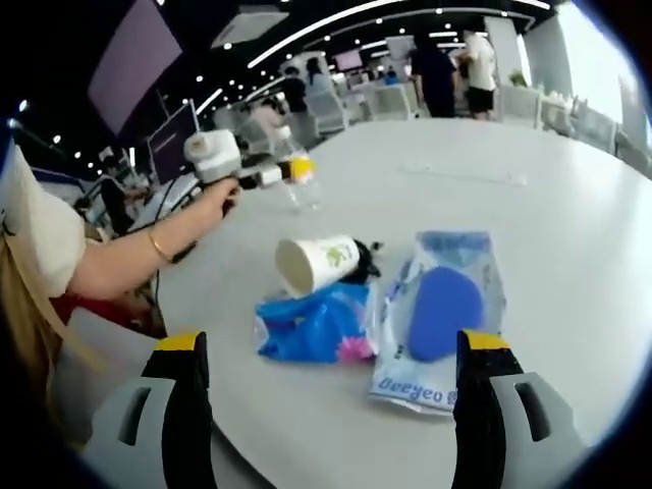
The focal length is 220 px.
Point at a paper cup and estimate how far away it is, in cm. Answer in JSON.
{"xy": [309, 264], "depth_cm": 21.4}
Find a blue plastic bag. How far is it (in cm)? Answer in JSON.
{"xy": [324, 326], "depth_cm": 19.5}
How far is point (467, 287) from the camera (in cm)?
19.2
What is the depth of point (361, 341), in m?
0.177
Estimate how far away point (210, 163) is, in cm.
24.0
